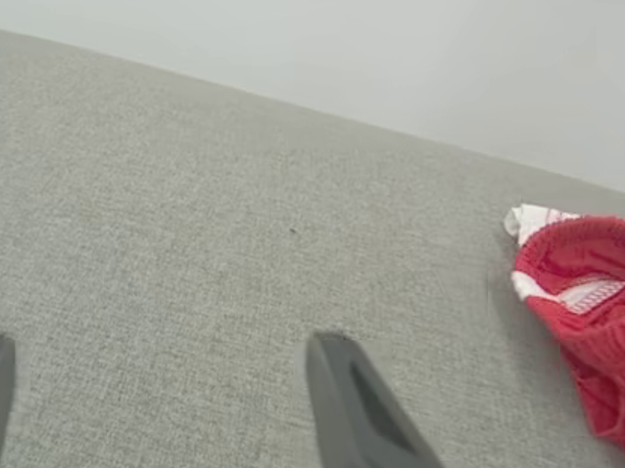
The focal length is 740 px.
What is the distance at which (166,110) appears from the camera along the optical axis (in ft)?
1.23

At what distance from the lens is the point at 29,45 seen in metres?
0.43

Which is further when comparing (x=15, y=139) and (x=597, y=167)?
(x=597, y=167)

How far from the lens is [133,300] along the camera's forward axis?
0.774ft

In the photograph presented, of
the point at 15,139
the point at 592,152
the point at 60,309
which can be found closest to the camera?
the point at 60,309

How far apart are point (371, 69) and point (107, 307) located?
0.42 metres

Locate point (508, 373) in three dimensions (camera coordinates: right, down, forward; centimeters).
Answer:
(6.2, 4.7, 26.0)

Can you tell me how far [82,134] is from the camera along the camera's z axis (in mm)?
325

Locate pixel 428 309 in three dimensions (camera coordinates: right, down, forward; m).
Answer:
(0.039, 0.027, 0.278)

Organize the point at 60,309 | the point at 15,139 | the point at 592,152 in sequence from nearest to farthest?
the point at 60,309, the point at 15,139, the point at 592,152

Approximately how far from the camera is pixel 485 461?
22.4 centimetres

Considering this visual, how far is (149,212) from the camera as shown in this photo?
281 millimetres

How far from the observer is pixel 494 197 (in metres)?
0.39

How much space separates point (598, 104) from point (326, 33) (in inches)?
8.46

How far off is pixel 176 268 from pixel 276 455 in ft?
0.27

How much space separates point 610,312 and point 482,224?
0.09 m

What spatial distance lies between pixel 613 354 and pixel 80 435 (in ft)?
0.53

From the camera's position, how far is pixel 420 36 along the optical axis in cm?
60.0

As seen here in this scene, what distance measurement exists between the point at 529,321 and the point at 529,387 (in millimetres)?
39

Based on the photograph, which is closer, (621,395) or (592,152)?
(621,395)

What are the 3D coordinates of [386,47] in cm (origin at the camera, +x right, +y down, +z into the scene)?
(5.2, -14.4, 60.4)

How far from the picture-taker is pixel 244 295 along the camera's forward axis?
0.831 feet
